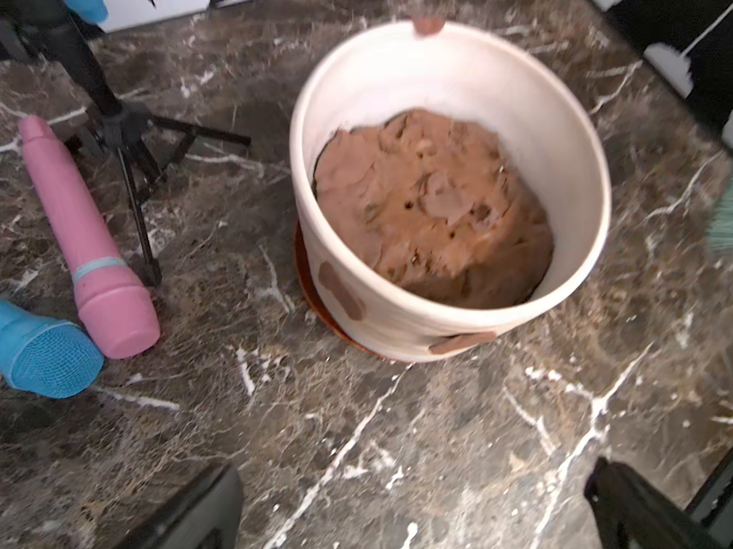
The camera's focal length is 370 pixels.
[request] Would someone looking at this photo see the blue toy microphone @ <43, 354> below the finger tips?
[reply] no
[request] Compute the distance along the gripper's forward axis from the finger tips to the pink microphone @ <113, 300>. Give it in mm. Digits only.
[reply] 173
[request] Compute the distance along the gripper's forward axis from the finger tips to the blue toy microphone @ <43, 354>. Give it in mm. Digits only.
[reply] 139
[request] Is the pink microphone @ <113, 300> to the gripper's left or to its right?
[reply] left
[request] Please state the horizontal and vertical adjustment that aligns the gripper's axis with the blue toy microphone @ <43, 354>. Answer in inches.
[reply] left 10.1 / down 2.9
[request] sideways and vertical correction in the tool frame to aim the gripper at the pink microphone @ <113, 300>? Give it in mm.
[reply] left 225 / down 54
